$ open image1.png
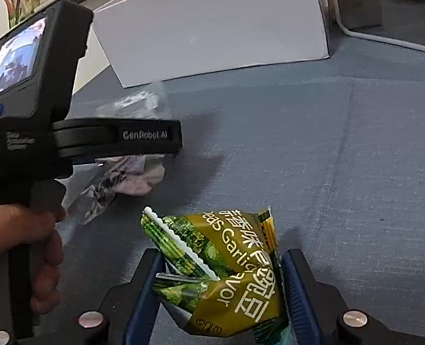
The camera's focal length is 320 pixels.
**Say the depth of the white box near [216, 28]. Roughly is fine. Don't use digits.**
thirty-three centimetres

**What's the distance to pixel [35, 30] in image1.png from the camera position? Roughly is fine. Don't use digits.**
sixteen centimetres

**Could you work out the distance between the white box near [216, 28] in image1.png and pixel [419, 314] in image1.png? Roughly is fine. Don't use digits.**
thirty-three centimetres

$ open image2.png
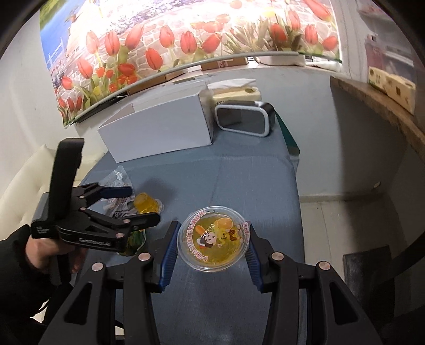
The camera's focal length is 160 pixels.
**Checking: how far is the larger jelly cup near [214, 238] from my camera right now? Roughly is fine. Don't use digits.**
ten centimetres

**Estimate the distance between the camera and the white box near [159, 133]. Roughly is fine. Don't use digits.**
thirty-four centimetres

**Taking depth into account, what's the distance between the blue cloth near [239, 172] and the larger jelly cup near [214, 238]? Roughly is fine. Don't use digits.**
nineteen centimetres

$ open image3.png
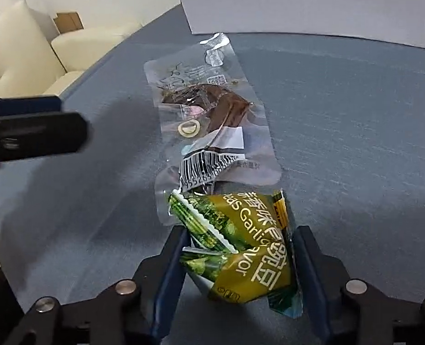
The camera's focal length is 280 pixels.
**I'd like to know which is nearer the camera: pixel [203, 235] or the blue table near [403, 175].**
pixel [203, 235]

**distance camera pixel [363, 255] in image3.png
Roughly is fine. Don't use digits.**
twelve centimetres

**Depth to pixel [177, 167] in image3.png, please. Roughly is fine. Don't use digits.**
nineteen centimetres

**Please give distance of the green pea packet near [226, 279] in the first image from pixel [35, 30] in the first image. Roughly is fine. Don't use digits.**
seventeen centimetres

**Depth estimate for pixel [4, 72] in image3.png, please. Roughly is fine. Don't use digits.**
ninety-one centimetres

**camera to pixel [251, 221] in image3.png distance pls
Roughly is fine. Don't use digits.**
eleven centimetres

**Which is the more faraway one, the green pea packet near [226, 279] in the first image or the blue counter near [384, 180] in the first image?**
the blue counter

